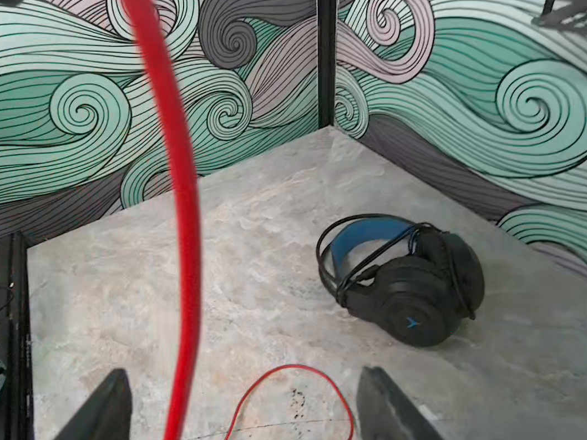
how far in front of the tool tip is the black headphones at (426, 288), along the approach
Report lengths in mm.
~260 mm
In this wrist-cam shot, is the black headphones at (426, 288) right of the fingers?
Yes
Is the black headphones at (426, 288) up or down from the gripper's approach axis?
Down
